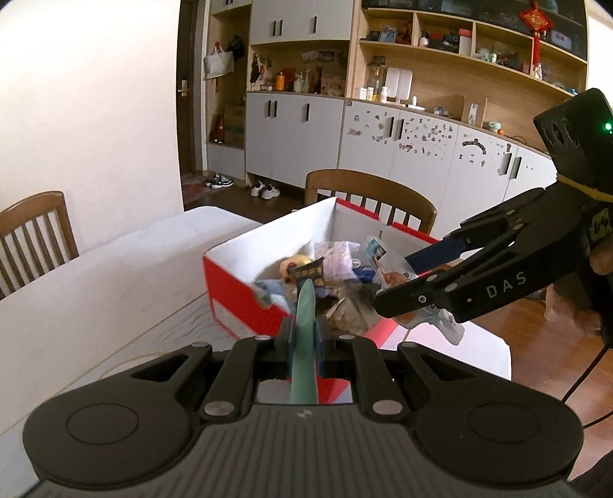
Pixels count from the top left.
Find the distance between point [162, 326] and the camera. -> 35.8 centimeters
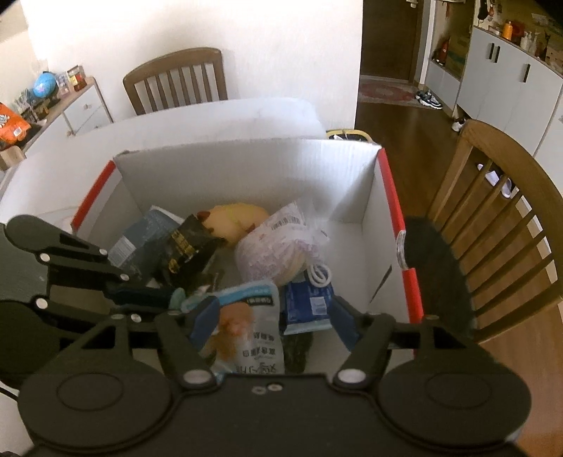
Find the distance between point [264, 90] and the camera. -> 101.3 centimeters
